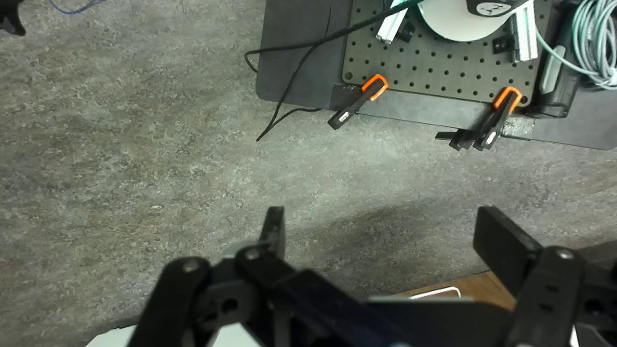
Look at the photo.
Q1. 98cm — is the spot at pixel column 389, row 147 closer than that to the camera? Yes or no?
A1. no

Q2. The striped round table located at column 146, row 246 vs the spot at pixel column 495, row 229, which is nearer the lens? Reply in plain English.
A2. I can't see the striped round table here.

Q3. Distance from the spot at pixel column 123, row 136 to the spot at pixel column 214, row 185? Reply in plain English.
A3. It comes to 42.3cm.

